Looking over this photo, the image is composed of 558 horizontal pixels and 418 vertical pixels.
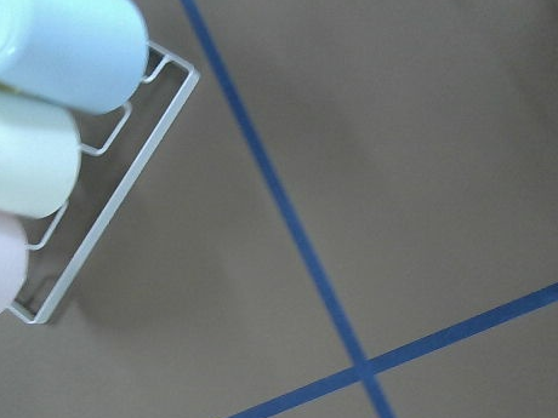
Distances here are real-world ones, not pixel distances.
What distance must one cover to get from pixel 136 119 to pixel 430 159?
212 mm

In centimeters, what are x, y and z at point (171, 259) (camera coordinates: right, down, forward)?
(-7.7, 3.6, 39.9)

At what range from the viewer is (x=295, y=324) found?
37.5cm

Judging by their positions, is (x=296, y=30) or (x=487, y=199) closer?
(x=487, y=199)

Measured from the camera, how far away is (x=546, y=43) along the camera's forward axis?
0.37 meters

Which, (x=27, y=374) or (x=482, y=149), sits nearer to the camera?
(x=482, y=149)

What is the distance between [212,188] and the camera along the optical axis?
15.78 inches

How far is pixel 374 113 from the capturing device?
386 mm

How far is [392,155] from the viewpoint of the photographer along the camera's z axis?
379 millimetres

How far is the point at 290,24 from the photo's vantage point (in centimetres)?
40.8

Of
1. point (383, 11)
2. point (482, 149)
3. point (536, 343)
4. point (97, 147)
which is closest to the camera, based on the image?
point (536, 343)

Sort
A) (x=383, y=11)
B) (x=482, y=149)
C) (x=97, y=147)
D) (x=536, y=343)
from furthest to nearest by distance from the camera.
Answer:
(x=97, y=147), (x=383, y=11), (x=482, y=149), (x=536, y=343)

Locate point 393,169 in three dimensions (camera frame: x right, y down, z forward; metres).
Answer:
(0.075, -0.026, 0.377)

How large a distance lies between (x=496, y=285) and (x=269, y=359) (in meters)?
0.15

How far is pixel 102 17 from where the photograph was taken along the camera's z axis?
0.862ft

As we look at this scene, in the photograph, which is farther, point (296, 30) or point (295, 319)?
point (296, 30)

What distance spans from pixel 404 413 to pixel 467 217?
13.0 centimetres

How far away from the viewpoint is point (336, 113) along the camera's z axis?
1.283ft

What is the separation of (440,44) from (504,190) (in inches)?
4.14

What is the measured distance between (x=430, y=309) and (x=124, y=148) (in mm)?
245

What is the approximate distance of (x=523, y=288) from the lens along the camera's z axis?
35.0 centimetres

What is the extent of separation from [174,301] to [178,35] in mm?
196

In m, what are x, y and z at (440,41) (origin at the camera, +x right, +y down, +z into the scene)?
(0.106, -0.109, 0.384)
